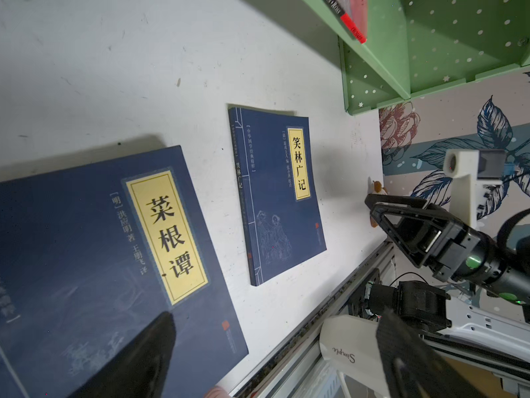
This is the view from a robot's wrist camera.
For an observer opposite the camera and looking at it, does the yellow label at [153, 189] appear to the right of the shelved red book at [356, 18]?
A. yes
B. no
A
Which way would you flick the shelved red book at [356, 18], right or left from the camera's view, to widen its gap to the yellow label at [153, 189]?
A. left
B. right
B
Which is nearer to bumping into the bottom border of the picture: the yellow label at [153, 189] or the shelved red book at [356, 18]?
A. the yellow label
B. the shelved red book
A
